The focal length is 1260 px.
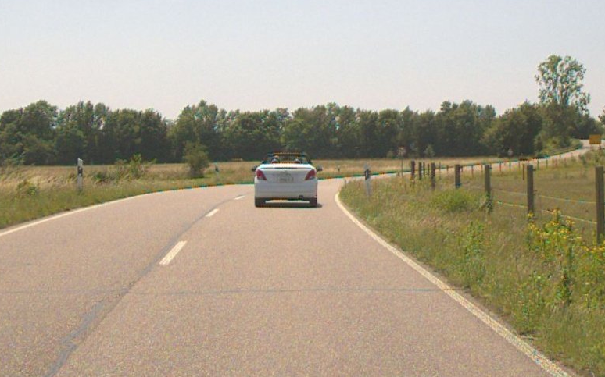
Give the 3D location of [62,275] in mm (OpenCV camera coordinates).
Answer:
(-2772, 966, 14676)

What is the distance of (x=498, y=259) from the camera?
15.5 m

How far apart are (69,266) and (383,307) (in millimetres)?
5454

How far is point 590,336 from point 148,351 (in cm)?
322

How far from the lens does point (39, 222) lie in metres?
25.1

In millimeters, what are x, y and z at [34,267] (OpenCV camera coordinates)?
(-3363, 940, 15849)

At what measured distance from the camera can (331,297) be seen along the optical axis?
41.6ft

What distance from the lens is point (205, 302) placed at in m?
12.3

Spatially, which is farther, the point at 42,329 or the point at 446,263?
the point at 446,263

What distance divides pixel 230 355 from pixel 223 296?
11.4 ft

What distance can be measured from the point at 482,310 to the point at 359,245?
7.89 meters

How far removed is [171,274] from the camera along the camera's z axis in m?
14.9

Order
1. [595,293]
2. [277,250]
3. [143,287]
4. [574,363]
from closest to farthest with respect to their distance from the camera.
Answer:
1. [574,363]
2. [595,293]
3. [143,287]
4. [277,250]

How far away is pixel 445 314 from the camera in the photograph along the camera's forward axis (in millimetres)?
11552

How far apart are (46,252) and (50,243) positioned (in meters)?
1.64

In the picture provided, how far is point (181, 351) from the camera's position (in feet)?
30.5

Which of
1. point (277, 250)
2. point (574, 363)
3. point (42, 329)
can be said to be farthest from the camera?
point (277, 250)

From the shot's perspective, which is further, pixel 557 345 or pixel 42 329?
pixel 42 329

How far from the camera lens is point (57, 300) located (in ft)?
41.0

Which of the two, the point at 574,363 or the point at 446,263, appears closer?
the point at 574,363

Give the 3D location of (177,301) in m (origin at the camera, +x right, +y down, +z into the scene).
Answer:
(-1.21, 1.04, 12.28)

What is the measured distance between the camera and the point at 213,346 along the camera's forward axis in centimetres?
947

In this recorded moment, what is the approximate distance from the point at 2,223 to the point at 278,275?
9679mm
